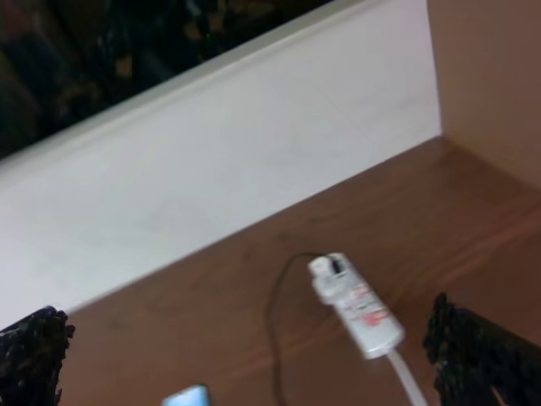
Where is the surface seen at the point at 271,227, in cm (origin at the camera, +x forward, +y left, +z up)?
(86.7, 0.1, -5.7)

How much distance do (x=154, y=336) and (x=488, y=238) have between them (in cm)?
65.3

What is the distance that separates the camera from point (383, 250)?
718 mm

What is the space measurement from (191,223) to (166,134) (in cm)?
22.0

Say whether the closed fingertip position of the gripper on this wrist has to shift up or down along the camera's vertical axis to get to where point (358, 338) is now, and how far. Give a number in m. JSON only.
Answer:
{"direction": "down", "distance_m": 0.177}

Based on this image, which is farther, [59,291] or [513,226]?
[59,291]

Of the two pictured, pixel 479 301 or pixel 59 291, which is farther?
pixel 59 291

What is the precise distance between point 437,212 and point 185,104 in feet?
1.753

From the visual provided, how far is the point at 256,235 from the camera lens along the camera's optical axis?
862 millimetres

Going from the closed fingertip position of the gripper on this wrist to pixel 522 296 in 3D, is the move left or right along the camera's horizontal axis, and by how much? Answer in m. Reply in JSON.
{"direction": "right", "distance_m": 0.382}

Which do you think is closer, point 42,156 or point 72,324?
point 42,156

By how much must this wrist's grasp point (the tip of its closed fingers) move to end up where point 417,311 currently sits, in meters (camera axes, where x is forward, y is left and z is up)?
(0.514, -0.243, -0.140)

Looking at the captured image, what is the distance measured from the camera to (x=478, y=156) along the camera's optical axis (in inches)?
32.27

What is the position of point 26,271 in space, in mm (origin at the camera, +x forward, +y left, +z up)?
(750, 534, -150)

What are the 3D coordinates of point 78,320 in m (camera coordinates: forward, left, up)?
(0.836, 0.462, -0.283)

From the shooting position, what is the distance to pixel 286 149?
2.664 feet

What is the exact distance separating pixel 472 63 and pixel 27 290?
3.388 feet

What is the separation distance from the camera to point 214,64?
26.90 inches

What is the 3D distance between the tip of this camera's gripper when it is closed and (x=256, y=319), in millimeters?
624

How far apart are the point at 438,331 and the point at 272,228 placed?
0.768 m

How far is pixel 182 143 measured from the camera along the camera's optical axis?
2.392 feet

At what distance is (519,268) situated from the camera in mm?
609

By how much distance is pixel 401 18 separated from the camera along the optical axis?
74.5 centimetres

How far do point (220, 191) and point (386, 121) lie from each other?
1.338ft

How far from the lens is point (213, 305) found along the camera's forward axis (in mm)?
747

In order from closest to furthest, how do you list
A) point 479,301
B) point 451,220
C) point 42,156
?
1. point 479,301
2. point 42,156
3. point 451,220

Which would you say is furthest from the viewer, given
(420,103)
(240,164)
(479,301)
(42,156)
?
(420,103)
